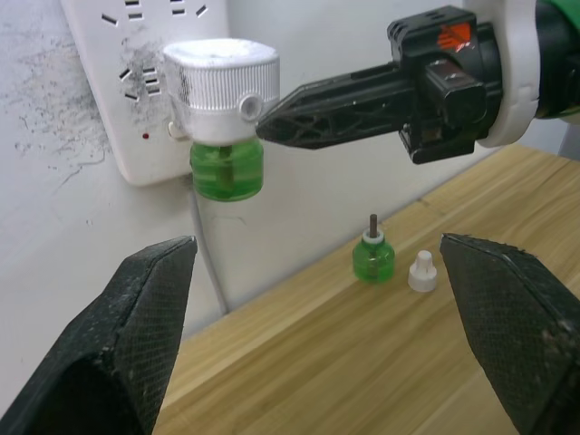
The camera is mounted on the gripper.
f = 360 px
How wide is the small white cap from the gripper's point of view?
0.026 metres
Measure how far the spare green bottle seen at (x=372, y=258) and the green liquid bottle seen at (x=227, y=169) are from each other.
0.221 metres
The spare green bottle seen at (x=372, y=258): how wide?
0.040 metres
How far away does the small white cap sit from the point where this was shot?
0.359 metres
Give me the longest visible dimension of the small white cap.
0.042 metres
